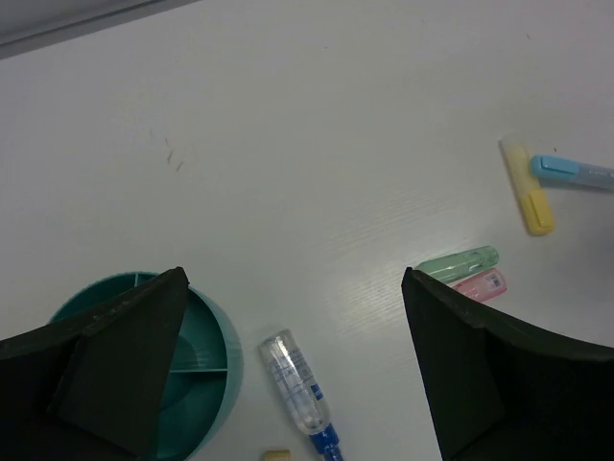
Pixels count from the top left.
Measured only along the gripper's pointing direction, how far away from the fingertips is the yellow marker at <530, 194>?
20.2 centimeters.

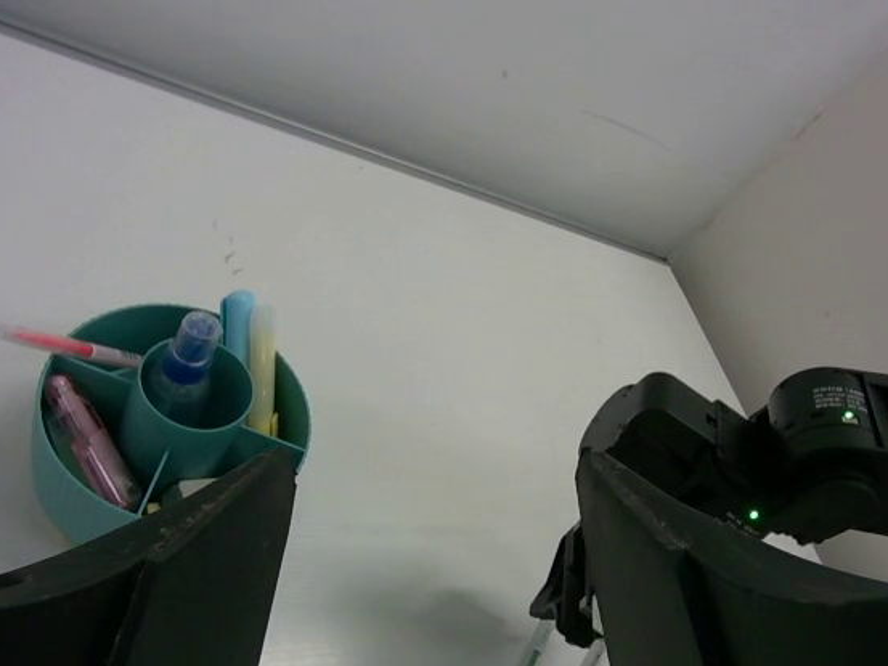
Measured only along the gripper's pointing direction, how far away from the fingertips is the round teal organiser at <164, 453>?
11.0 centimeters.

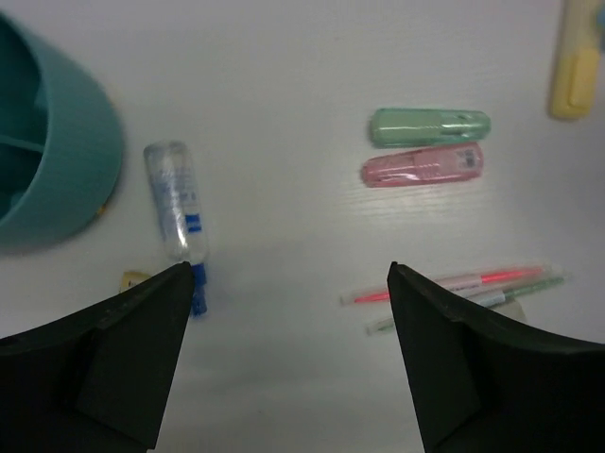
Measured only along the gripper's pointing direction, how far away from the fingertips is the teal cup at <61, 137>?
8.9 centimeters.

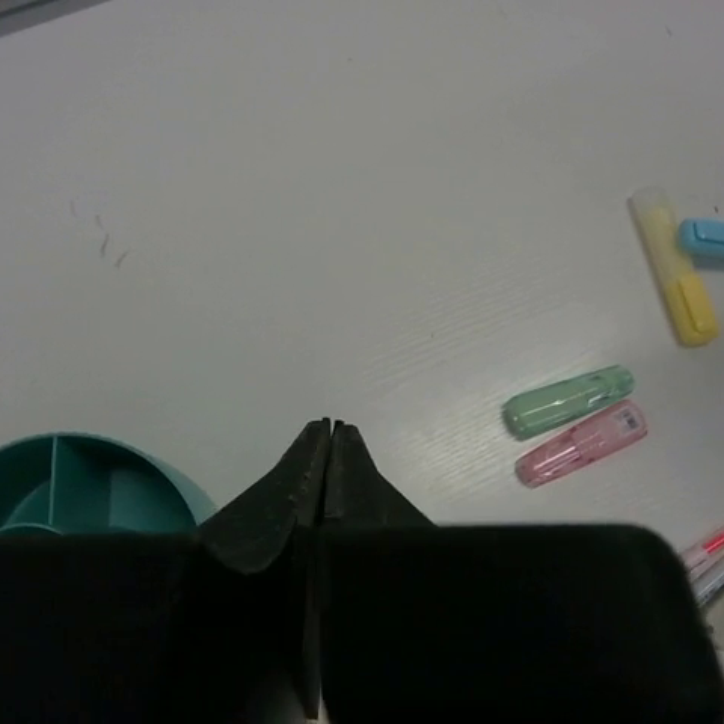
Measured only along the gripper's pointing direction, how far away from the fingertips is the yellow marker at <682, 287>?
20.8 centimeters.

